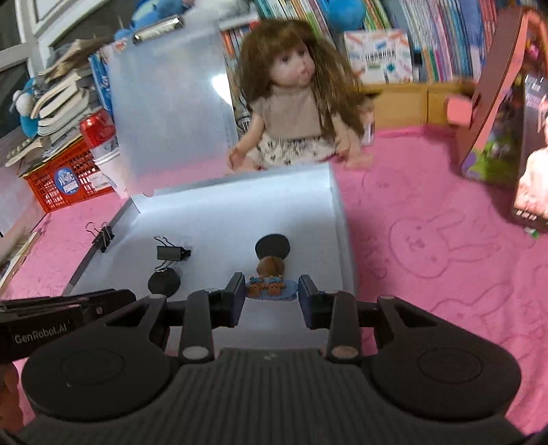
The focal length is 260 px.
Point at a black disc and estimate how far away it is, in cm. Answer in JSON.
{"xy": [274, 244], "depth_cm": 24.5}
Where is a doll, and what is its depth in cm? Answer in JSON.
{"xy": [297, 85], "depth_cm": 31.4}
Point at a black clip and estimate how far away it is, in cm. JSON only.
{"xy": [103, 237], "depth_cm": 28.7}
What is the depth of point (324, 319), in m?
0.093
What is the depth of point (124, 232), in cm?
32.8
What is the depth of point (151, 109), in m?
0.382
